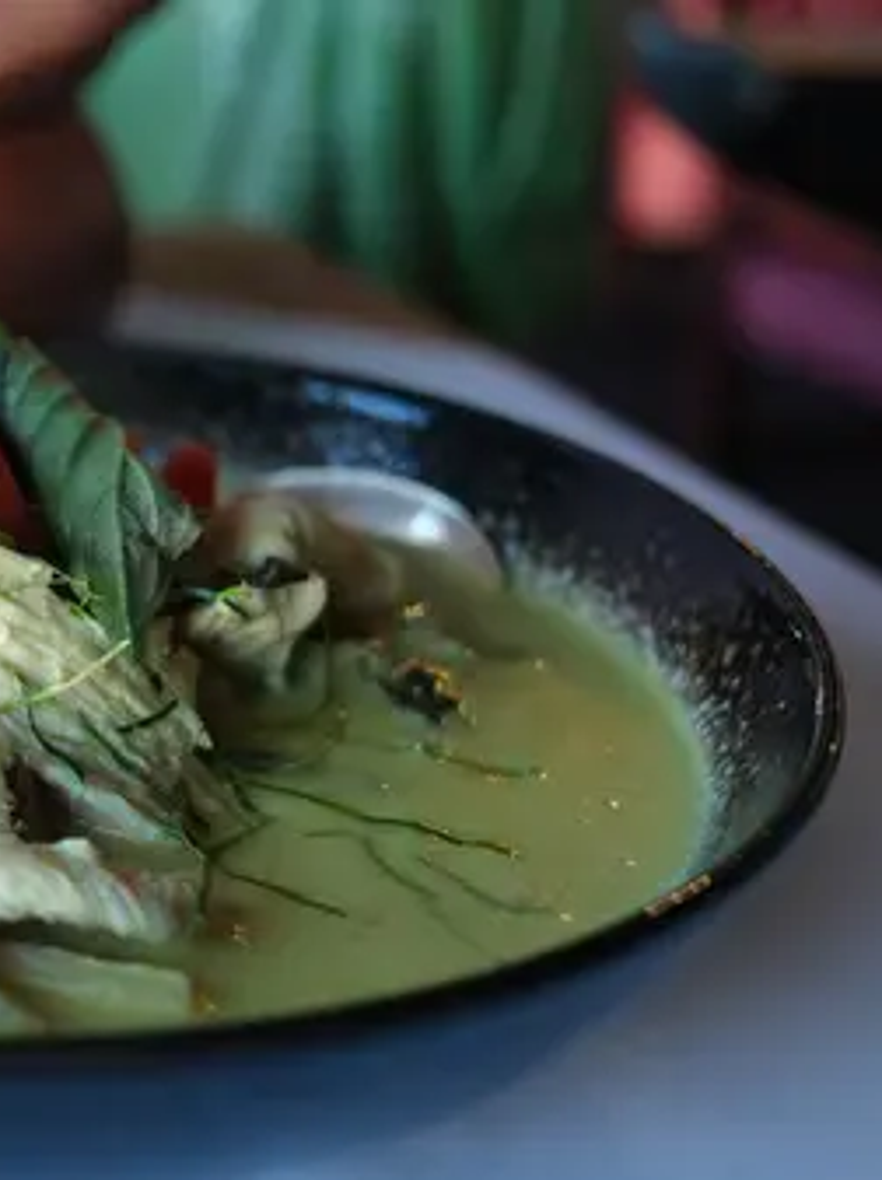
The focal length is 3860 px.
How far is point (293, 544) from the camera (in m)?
0.58
